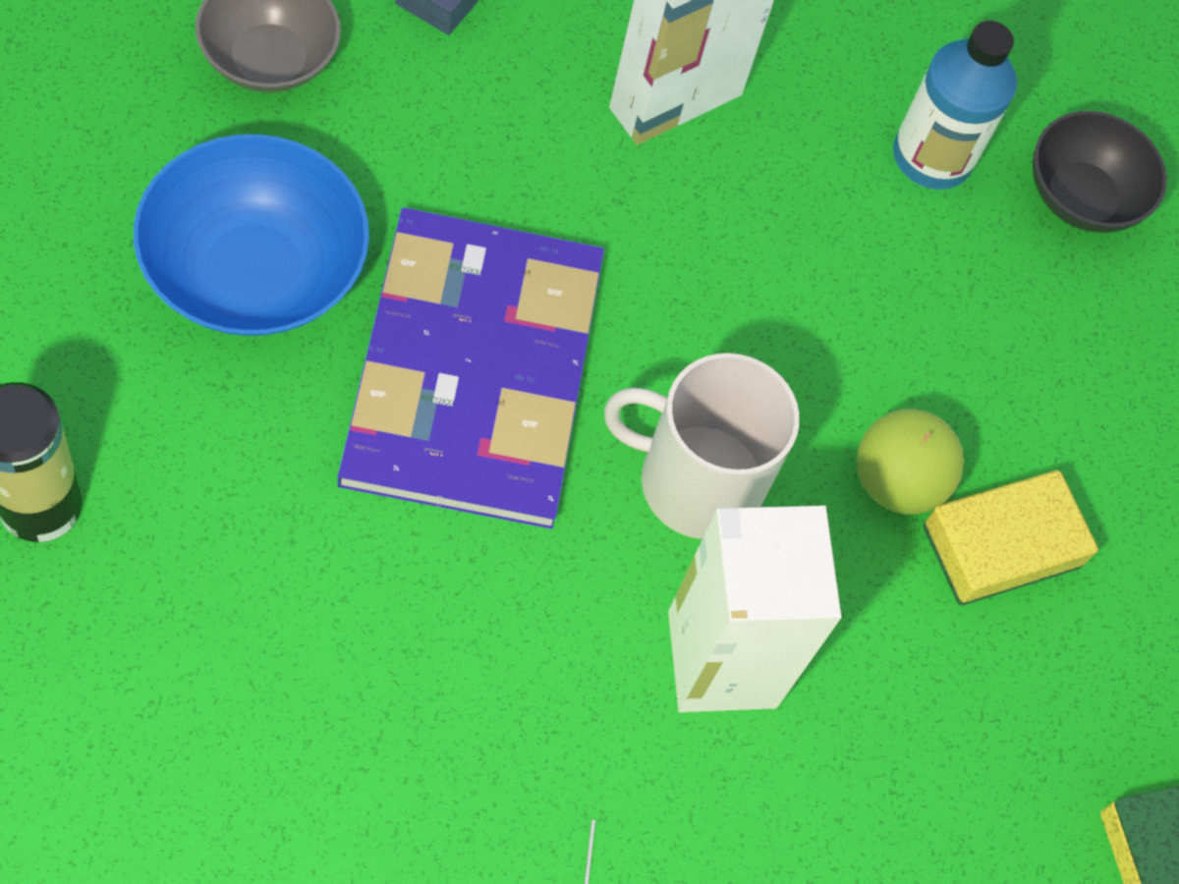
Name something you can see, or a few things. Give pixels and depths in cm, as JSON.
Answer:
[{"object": "box", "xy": [753, 607], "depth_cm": 110.7}, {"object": "bottle", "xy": [957, 108], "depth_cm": 137.3}]

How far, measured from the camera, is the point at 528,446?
1309 mm

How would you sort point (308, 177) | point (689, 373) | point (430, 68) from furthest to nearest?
point (430, 68), point (308, 177), point (689, 373)

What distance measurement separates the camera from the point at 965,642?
4.288 ft

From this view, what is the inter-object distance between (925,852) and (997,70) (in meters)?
0.54

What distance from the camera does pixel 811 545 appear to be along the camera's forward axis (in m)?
1.13

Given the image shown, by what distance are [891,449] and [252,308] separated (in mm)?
450

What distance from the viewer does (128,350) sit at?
4.334 ft

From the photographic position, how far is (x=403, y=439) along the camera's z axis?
1300 millimetres

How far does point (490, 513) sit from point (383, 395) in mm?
109

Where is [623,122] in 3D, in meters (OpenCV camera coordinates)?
(0.025, -0.240, 1.446)

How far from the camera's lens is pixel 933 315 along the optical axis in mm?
1415

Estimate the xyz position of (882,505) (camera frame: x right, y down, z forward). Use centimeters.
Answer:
(20.0, 4.3, 131.8)

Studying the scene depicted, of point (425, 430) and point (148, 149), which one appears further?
point (148, 149)

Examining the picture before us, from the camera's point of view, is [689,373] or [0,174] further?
[0,174]

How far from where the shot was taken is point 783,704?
4.173 feet

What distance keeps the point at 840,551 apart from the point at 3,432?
556 millimetres

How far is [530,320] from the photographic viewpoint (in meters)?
1.35
